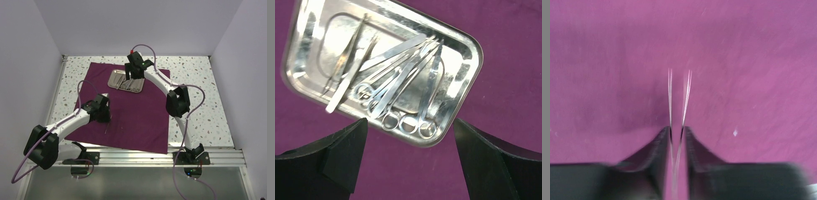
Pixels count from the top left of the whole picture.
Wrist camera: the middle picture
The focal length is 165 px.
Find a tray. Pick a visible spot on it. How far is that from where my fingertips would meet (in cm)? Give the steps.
Where the fingertips would meet: at (410, 122), depth ≈ 14.9 cm
Tray: at (471, 45), depth ≈ 21.0 cm
Ahead = object depth - fingertip depth = 21.0 - 14.9 = 6.1 cm
Right of the fingertips ≈ 7.8 cm
Down from the fingertips ≈ -9.1 cm
Total distance = √(ahead² + right² + down²) = √(6.1² + 7.8² + (-9.1)²) = 13.4 cm
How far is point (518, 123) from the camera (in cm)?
23.2
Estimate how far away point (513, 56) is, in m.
0.21
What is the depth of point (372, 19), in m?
0.21
